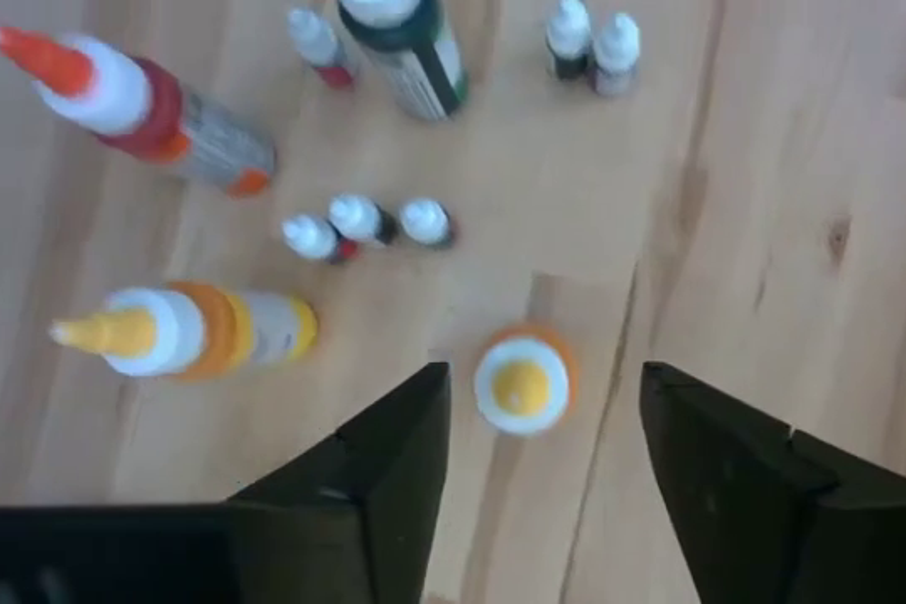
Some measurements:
Is the red-capped food coloring bottle located at 108,89 less than 30 cm from where the fingers end? Write 1 for yes and 0 for no. Answer: 1
